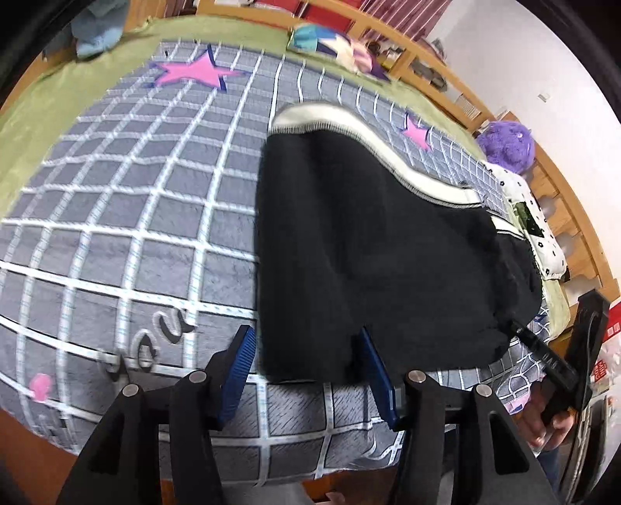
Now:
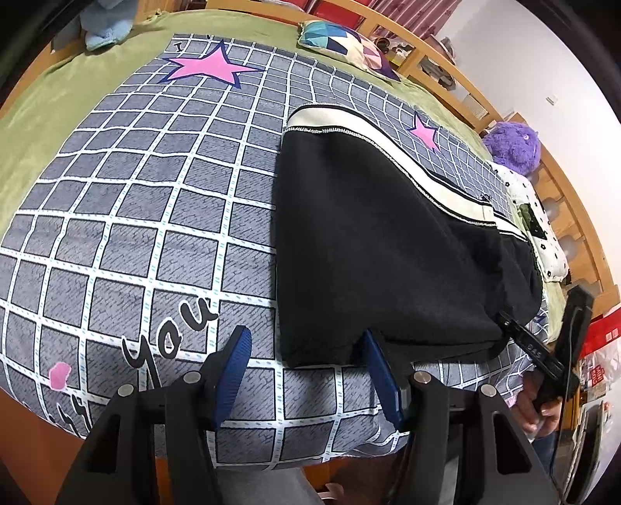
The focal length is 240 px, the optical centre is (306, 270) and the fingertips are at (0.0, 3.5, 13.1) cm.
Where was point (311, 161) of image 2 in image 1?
[295, 161]
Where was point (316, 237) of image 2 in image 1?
[298, 241]
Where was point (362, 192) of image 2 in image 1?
[349, 192]
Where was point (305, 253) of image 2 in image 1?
[287, 258]
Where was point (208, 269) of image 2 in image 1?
[185, 278]
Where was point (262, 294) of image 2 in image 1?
[243, 304]
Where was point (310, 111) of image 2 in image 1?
[294, 110]
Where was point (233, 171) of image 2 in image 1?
[214, 175]
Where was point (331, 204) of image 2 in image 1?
[316, 205]
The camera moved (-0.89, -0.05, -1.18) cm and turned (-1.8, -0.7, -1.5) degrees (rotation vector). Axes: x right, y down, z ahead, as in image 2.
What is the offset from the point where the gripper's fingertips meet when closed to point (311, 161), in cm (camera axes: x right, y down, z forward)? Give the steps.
Match in image 1: (295, 161)
Lens distortion: too large to triangulate
Estimated depth ≈ 18.6 cm
Right of the camera ≈ 0.4 cm
Down from the camera ≈ -9.1 cm
Offset = (right, down, depth) - fingertips = (0.4, -9.1, 18.6) - (0.0, 3.5, 13.1) = (0.4, -12.6, 5.5) cm
Would closing now pinch that exact spot? no
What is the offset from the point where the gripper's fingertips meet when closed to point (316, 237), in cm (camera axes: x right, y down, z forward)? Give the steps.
Match in image 1: (298, 241)
Lens distortion: small
Without the rotation = (298, 241) rotated by (1.8, 0.7, 1.5) degrees = (302, 233)
Shift in x = 302 - 316 = -14 px
Pixels from centre = 302 - 306 = -4 px
Depth = (focal length × move right - pixels from centre × move ahead) / shift = (240 × (-0.89) - (-4) × (-1.18)) / (-14) = (-213.6 - 4.72) / (-14) = -218.32 / (-14) = 15.6 cm
Right of the camera = (x - centre x) × depth / focal length = (316 - 306) × 15.6 / 240 = 0.7 cm
Down from the camera = (y - centre y) × depth / focal length = (237 - 270) × 15.6 / 240 = -2.1 cm
Offset = (right, down, depth) - fingertips = (0.7, -2.1, 15.6) - (0.0, 3.5, 13.1) = (0.7, -5.6, 2.5) cm
Would closing now pinch that exact spot? no
